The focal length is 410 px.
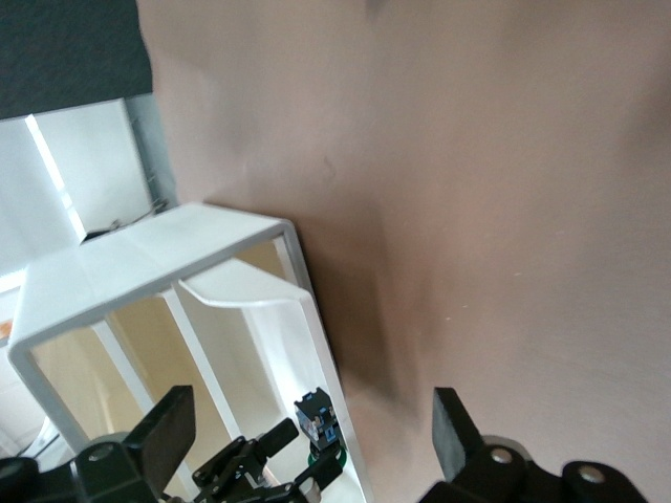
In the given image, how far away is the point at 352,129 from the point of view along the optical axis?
33.8 cm

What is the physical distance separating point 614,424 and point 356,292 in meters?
0.249

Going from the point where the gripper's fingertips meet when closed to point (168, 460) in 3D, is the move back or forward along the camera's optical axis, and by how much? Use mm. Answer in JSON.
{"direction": "back", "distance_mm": 36}

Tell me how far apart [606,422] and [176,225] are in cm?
54.1

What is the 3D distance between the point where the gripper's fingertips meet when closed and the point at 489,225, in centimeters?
17.1

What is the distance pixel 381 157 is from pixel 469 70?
10.3 centimetres

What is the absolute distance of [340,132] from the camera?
1.155 ft

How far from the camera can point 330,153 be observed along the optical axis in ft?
1.230

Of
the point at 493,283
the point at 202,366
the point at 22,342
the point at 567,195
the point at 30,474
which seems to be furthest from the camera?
the point at 202,366

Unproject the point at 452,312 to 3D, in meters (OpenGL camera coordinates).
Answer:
(0.092, -0.046, -0.327)

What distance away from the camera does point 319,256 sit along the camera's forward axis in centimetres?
47.1

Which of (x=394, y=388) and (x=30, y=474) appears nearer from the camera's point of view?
(x=30, y=474)

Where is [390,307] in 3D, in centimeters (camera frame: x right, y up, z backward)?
(5.0, -5.0, -39.5)

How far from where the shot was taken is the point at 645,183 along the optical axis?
18.8 centimetres

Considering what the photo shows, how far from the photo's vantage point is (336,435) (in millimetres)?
387

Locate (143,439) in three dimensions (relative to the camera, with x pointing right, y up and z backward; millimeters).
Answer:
(-56, -52, -115)

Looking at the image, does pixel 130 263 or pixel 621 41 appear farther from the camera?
pixel 130 263

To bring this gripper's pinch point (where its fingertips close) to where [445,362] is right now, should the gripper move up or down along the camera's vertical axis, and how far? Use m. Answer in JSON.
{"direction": "down", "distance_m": 0.032}

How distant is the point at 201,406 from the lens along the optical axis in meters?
0.513

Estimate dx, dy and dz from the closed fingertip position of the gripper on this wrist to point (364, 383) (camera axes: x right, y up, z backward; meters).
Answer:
(0.042, -0.096, -0.342)

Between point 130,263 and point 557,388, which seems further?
point 130,263

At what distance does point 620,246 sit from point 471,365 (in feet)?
0.532

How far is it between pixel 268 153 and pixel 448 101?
0.263 m

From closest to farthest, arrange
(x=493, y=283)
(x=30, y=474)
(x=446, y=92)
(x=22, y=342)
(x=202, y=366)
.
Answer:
(x=30, y=474) < (x=446, y=92) < (x=493, y=283) < (x=22, y=342) < (x=202, y=366)

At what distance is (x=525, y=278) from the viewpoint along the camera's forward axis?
0.854 feet

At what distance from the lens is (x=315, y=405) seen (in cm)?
38.7

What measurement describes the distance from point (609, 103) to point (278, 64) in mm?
293
